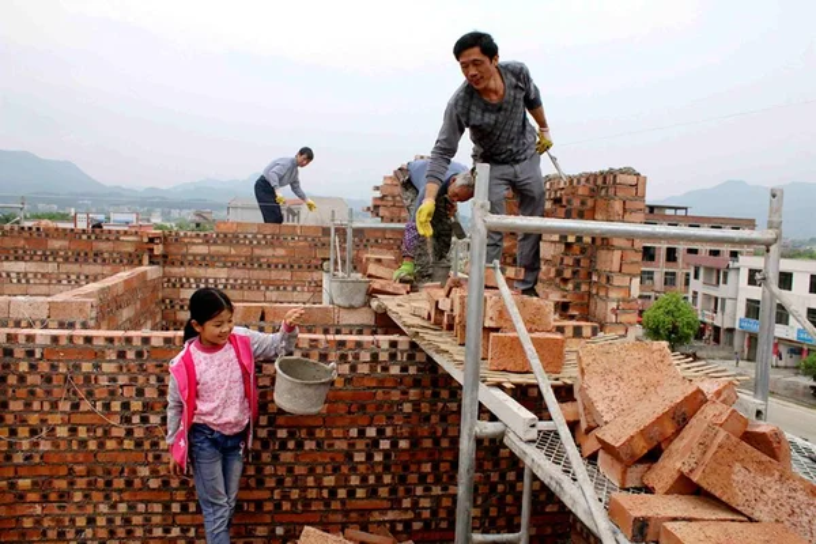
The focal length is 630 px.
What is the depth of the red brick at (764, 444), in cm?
200.0
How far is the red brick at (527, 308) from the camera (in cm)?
313.9
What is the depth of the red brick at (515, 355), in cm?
291.6
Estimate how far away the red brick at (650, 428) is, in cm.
209.6
